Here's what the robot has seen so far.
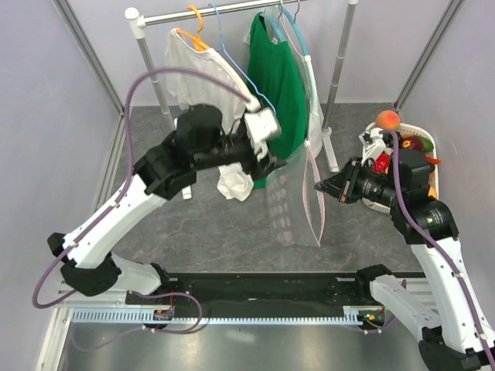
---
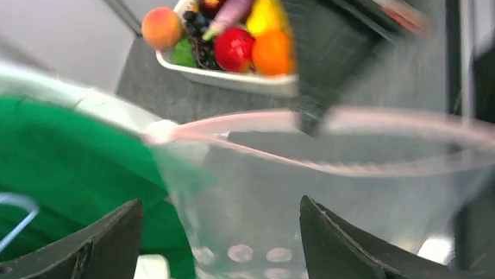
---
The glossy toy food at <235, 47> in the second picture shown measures 6.5 cm across.
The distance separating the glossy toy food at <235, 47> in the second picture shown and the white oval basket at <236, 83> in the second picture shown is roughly 7.8 cm.
